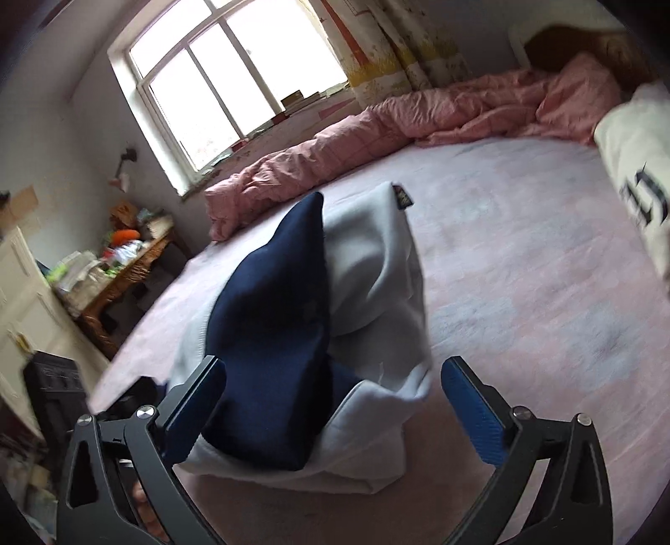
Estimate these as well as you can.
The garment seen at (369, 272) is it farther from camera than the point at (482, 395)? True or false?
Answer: true
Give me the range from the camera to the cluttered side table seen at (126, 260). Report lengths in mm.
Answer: Approximately 1132 mm.
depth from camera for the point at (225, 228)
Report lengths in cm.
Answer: Maybe 101.6 cm.
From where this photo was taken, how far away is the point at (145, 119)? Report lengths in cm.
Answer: I'd estimate 114.8 cm.
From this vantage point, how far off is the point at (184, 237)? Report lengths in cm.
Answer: It's roughly 154.1 cm from the lens.
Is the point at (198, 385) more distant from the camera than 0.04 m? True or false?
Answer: true
